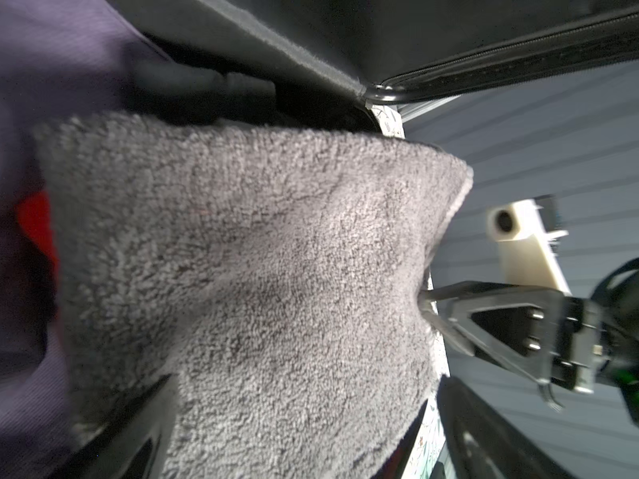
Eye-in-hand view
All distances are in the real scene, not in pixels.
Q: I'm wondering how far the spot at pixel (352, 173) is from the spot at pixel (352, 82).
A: Roughly 15.7 cm in a straight line.
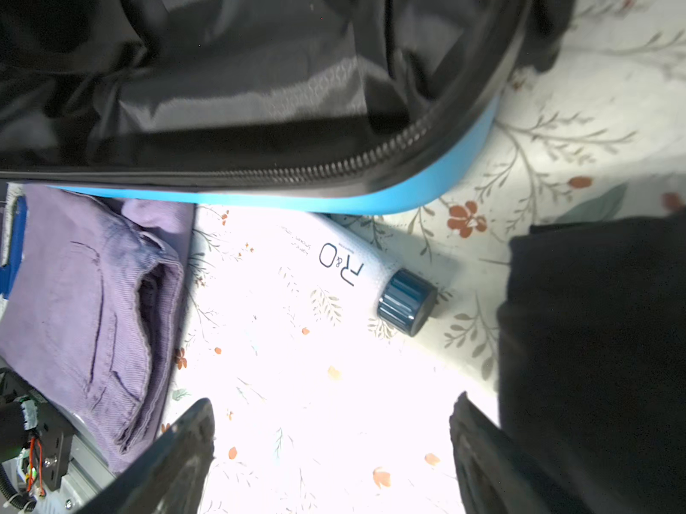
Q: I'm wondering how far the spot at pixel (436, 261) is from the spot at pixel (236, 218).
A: Roughly 15.7 cm in a straight line.
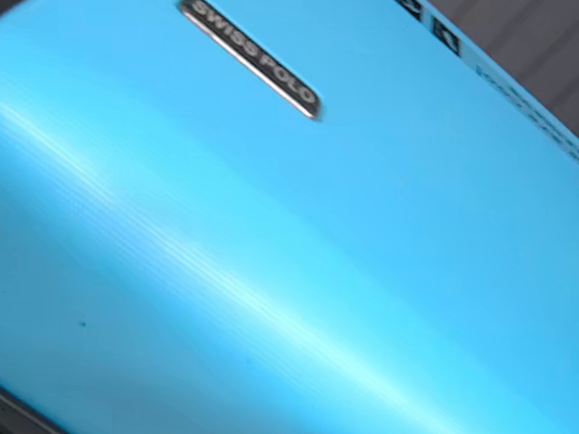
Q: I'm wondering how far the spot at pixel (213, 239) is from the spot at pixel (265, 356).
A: Roughly 2.6 cm in a straight line.
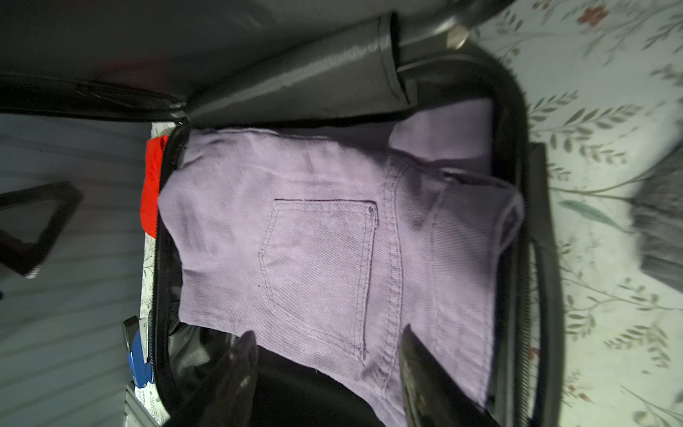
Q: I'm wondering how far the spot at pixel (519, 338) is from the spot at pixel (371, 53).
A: Roughly 17.7 cm in a straight line.
